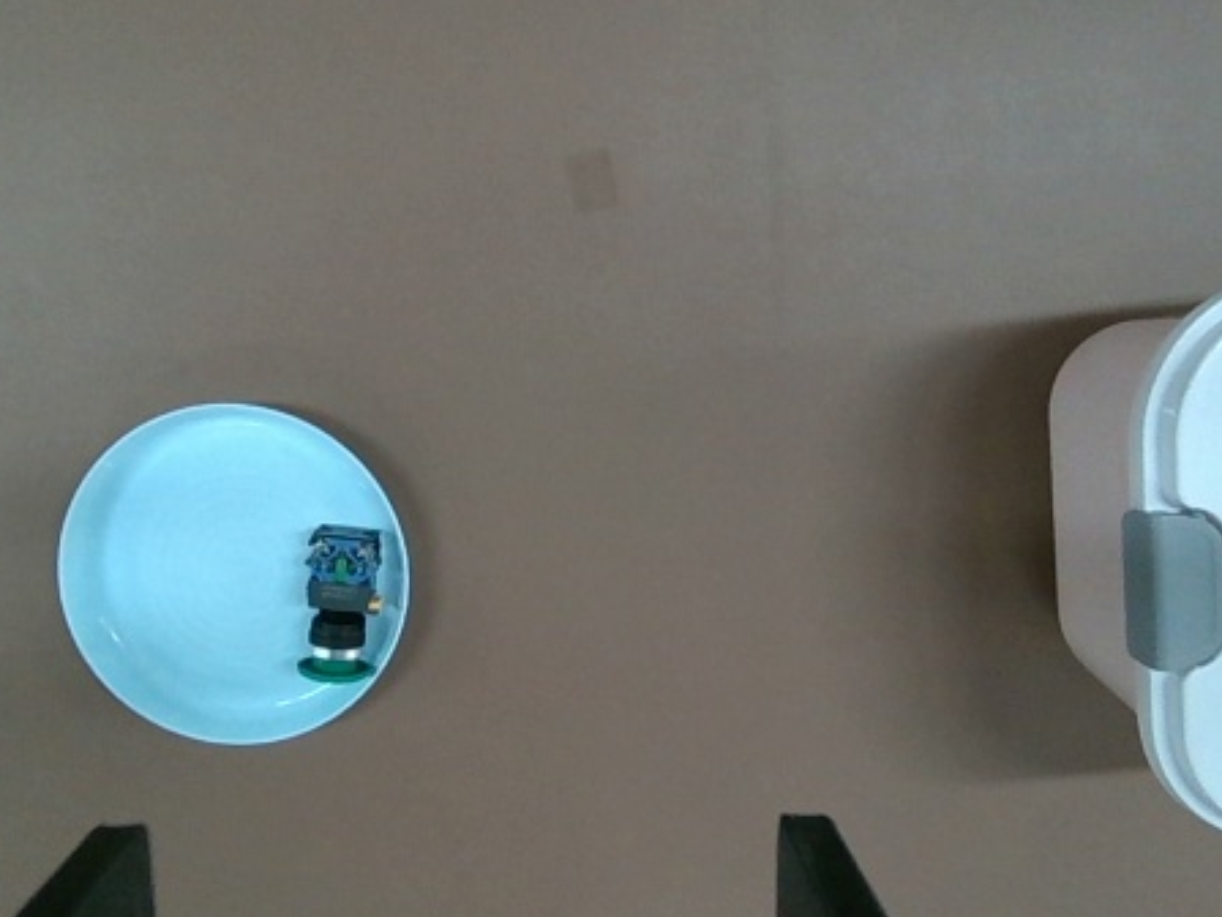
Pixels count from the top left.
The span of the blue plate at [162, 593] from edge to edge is 18.4 cm.
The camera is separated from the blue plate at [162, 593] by 56.7 cm.
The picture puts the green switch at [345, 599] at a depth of 54.1 cm.
